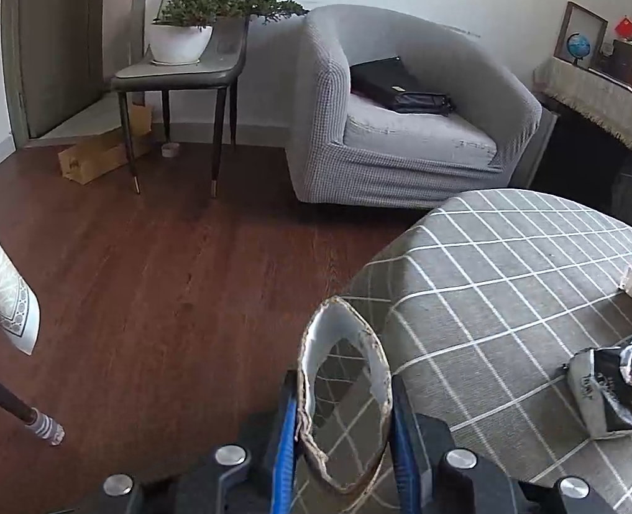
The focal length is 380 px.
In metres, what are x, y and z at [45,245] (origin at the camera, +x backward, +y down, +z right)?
(-0.997, -0.055, -0.864)

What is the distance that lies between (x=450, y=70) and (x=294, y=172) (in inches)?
27.21

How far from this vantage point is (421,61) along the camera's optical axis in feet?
4.169

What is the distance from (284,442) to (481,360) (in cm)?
13.8

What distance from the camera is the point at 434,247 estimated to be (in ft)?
0.856

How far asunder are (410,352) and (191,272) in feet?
2.862

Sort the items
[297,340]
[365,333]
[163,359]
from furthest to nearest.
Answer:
[297,340], [163,359], [365,333]

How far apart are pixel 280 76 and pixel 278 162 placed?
0.365 m

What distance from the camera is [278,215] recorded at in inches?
48.16

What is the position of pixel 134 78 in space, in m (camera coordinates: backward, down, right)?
(-1.008, -0.564, -0.573)

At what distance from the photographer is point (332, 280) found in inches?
39.61

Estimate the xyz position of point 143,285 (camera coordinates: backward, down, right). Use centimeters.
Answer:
(-91.6, 6.8, -44.8)

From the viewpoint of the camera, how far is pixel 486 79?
1.077 m

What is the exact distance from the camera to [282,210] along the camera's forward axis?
124.7cm

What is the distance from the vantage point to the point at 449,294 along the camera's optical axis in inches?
8.82

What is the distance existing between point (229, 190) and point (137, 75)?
0.527 m

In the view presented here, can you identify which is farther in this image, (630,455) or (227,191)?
(227,191)

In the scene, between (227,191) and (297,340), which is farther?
(227,191)

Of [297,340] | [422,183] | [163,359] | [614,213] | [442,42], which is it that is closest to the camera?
[163,359]

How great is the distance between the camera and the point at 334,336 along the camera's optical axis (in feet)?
0.442

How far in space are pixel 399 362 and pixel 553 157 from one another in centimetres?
157.7

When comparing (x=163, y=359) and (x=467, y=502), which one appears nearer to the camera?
(x=467, y=502)

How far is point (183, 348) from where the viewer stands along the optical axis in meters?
0.782
